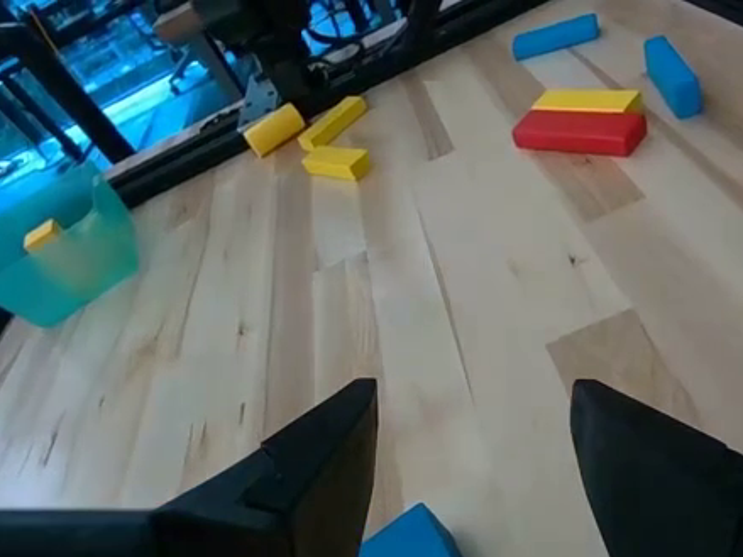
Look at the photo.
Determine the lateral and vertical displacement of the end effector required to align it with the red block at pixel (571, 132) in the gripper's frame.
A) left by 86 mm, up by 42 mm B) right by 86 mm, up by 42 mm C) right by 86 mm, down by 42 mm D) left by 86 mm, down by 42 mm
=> B) right by 86 mm, up by 42 mm
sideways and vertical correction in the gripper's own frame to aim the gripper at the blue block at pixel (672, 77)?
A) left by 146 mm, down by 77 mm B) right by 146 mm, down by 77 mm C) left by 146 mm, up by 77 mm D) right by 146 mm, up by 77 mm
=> D) right by 146 mm, up by 77 mm
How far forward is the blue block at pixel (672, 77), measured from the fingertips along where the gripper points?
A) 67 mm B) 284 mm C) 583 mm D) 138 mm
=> B) 284 mm
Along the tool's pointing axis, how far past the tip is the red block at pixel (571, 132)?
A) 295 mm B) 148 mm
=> A) 295 mm
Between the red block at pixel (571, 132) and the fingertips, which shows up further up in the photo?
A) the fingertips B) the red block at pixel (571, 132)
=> B) the red block at pixel (571, 132)
